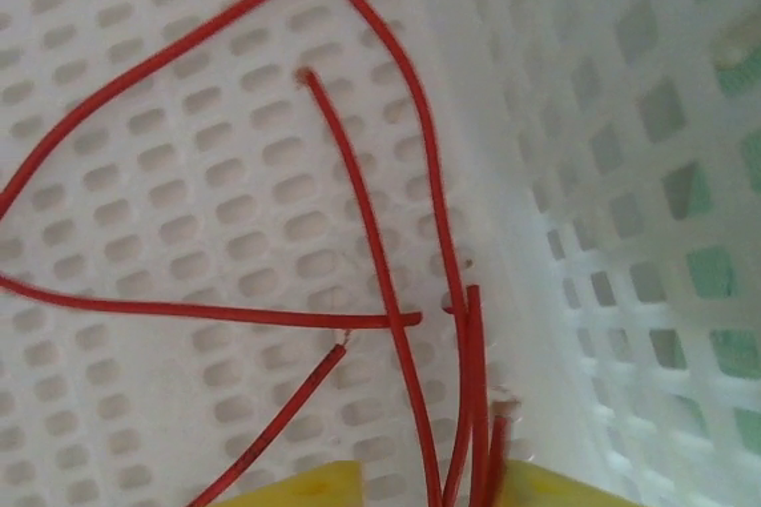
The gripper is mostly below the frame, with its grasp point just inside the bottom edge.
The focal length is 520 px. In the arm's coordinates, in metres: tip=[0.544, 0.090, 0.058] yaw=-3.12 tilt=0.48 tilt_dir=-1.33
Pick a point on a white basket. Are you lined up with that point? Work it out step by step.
White basket: at (592, 101)
Spot straight below the gripper: (443, 443)
Error right in the image ≈ 0.025 m
Error up in the image ≈ 0.063 m
Image right, in the arm's axes = (cos(yaw), sin(yaw)) = (cos(-3.12), sin(-3.12)) = (-1.000, -0.022)
Image up, in the arm's axes = (-sin(yaw), cos(yaw)) = (0.022, -1.000)
Move = error right × image right + error up × image up = 0.025 × (-1.000, -0.022) + 0.063 × (0.022, -1.000) = (-0.024, -0.064) m
Goal = tip + move = (0.544, 0.090) + (-0.024, -0.064) = (0.520, 0.026) m
Length of the move = √((-0.024)² + (-0.064)²) = 0.068 m
Lined up (within 0.02 m)? 0.068 ≥ 0.02, so no
